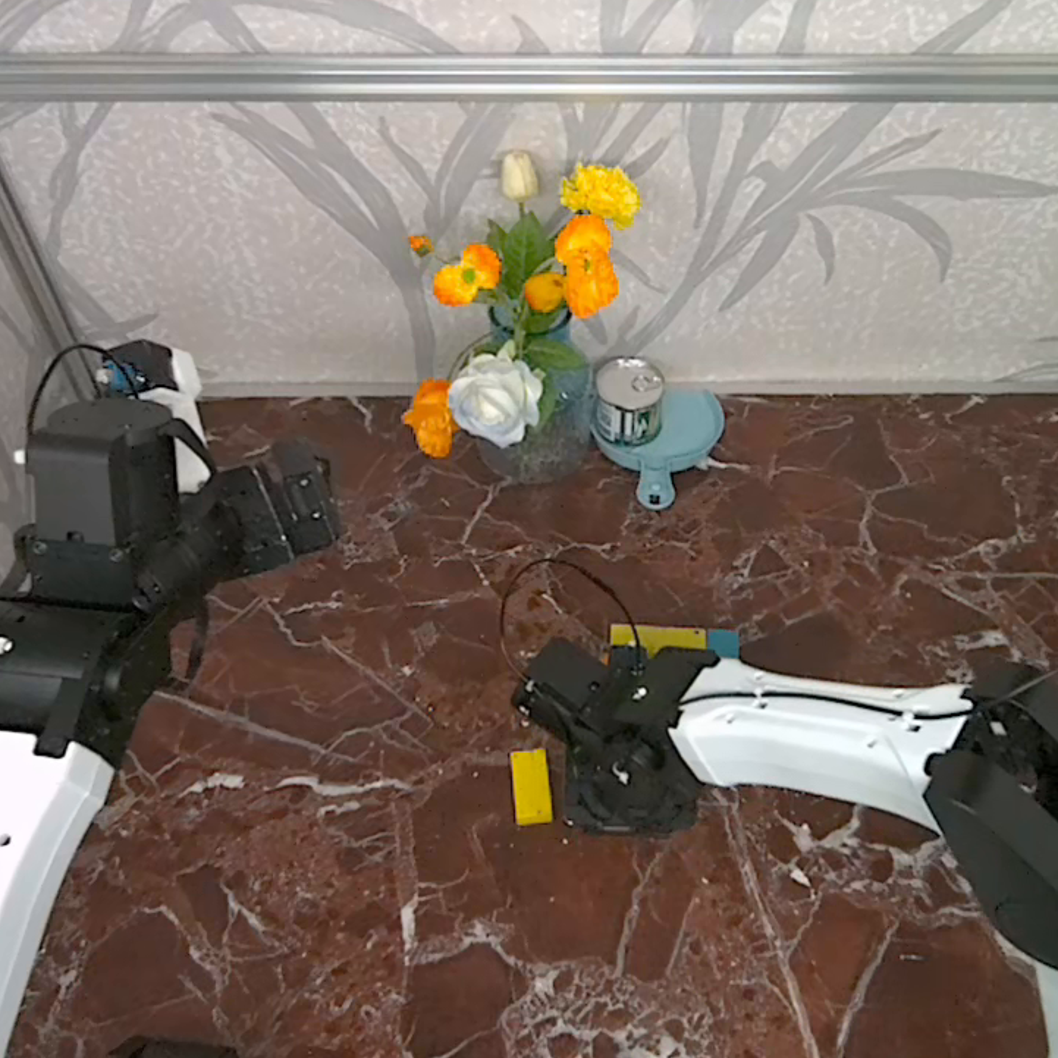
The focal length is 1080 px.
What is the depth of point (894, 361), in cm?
125.9
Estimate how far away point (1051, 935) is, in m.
0.508
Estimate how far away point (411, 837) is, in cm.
90.8
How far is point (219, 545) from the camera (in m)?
0.600
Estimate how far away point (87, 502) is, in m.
0.495
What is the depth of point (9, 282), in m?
1.102
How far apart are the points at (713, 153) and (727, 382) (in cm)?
30.5
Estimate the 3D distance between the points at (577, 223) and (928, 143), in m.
0.453
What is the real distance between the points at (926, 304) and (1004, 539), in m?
0.275
